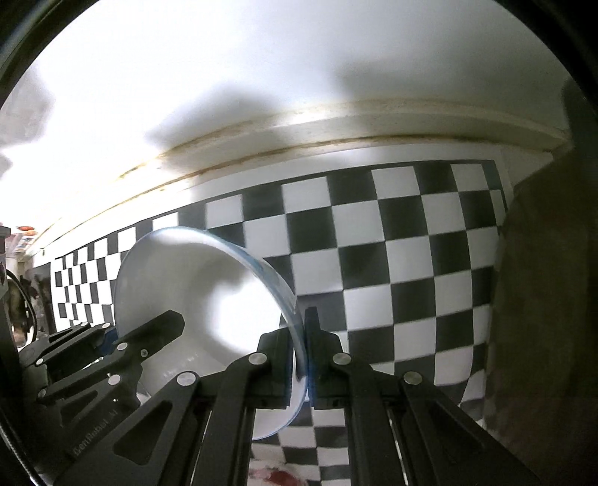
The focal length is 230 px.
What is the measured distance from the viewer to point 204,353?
14.9cm

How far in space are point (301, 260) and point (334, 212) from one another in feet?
0.17

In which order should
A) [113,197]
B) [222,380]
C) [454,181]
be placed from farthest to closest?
[113,197] > [454,181] > [222,380]

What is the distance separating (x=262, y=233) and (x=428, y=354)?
19.5 cm

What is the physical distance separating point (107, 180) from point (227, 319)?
0.23m

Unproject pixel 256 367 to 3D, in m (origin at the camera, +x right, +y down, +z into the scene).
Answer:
(-0.014, 0.038, 0.070)

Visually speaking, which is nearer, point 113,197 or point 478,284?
point 478,284

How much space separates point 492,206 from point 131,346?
0.32 metres

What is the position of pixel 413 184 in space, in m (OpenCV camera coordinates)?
(0.104, -0.064, 0.184)

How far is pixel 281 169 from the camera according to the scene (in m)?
0.21

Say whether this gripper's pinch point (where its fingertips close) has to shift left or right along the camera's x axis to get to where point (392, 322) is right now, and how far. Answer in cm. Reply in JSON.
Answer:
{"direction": "right", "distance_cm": 8.1}

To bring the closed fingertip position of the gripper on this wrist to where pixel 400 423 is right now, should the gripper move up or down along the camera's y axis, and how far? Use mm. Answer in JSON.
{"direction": "down", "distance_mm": 17}

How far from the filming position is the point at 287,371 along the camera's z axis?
0.243 feet

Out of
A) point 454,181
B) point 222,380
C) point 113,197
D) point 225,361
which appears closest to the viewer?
point 222,380

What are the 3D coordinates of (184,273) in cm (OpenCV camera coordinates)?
(-7.9, 1.3, 14.4)

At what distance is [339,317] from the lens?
0.20 metres

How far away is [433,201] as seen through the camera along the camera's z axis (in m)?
0.18

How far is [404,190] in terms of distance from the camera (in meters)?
0.19

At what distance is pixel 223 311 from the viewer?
152 mm

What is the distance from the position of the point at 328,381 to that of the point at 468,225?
19.6 cm

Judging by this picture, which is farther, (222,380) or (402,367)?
(402,367)

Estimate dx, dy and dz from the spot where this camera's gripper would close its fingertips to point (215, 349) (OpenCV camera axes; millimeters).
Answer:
(-62, 32, 20)

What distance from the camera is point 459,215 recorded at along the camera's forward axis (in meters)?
0.17

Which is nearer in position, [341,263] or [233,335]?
[233,335]

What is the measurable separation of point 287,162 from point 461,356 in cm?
26.0

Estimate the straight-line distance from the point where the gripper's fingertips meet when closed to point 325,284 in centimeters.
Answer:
7.3

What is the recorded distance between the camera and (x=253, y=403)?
2.38 inches
